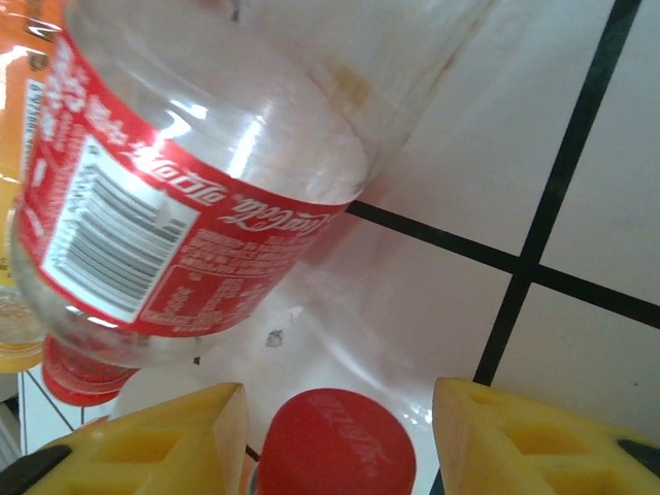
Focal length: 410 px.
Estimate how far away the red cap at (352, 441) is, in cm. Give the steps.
Physical size ~ 2.7 cm
Edges: (265, 441), (409, 441)
Size in pixels = 409 - 265 = 144 px
Distance = focal length * physical size / size in pixels = 410 * 2.7 / 144 = 7.7 cm
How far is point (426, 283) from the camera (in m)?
0.097
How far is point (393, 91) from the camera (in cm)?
9.5
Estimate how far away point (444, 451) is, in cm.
8.5
